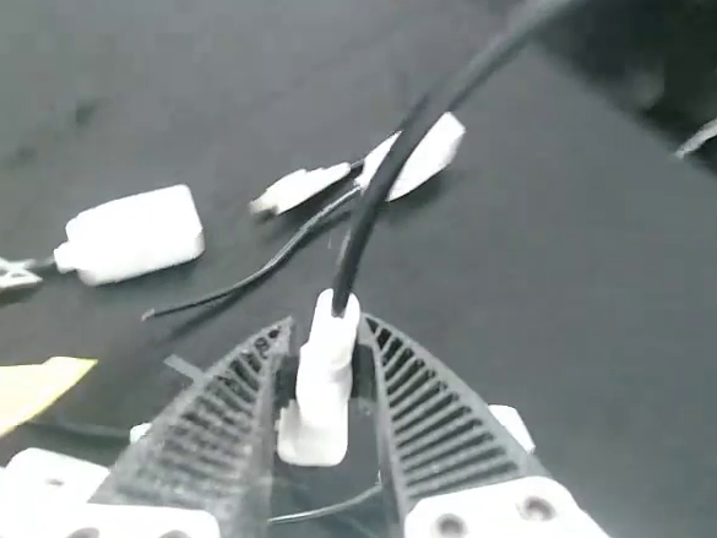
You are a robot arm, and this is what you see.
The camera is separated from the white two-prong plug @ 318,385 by 12.0 cm.
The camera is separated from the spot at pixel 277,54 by 35.8 cm.
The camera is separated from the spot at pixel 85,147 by 29.3 cm.
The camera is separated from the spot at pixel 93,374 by 23.4 cm.
